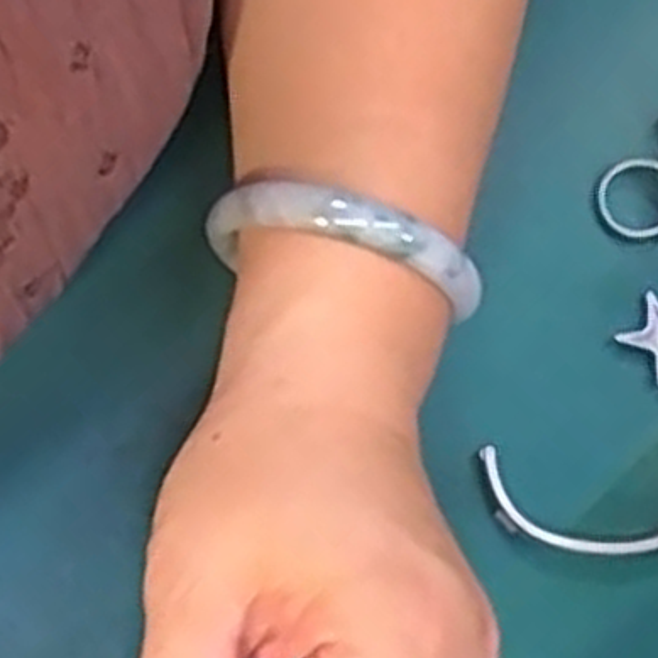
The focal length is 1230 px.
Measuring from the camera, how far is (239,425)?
0.847ft

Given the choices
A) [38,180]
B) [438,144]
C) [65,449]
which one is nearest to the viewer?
[38,180]

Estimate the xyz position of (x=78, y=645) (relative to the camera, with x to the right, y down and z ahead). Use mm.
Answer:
(-67, 84, 329)

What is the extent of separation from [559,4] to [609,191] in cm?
6.0

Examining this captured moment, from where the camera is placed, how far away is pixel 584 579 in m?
0.35

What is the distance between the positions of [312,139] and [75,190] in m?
0.06

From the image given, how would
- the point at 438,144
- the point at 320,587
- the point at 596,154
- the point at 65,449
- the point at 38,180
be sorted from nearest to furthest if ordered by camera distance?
the point at 320,587
the point at 38,180
the point at 438,144
the point at 65,449
the point at 596,154

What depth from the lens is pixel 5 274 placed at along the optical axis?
0.933 feet

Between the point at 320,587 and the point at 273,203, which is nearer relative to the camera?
the point at 320,587

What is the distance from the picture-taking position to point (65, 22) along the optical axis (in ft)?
0.81

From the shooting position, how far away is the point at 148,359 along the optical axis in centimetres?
33.6

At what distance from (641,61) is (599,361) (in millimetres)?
92

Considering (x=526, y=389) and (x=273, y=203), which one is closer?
(x=273, y=203)

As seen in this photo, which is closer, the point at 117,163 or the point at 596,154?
the point at 117,163

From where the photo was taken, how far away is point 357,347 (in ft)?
0.89

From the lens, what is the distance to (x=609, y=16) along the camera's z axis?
0.38 m

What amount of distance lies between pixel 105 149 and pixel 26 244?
2.9 cm

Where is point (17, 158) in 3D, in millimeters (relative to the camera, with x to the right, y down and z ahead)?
(-66, -36, 257)

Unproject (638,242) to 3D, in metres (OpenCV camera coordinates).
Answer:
(0.090, -0.025, 0.364)

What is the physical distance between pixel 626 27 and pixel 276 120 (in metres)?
0.14

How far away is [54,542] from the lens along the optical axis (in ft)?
1.08

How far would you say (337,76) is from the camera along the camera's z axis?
284 millimetres

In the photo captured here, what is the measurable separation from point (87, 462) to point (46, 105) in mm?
116
